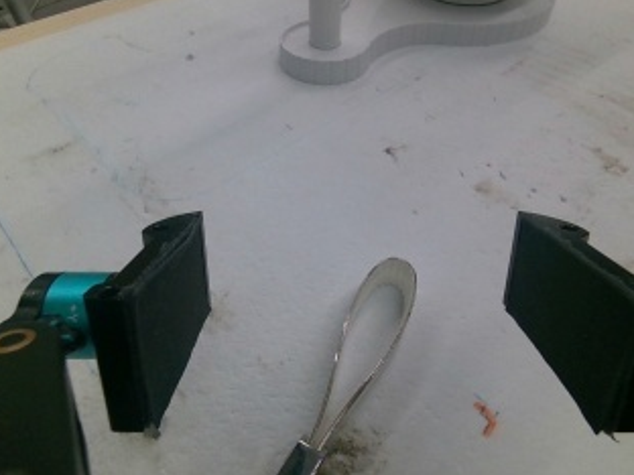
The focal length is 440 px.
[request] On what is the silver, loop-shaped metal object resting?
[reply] A white, stained surface
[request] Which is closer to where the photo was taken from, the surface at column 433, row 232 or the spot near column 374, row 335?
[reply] The spot near column 374, row 335 is the nearer one.
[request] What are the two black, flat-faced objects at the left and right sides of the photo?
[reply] Gripper fingers
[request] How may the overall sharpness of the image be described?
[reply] The image is somewhat soft and grainy, although the main objects remain discernible.
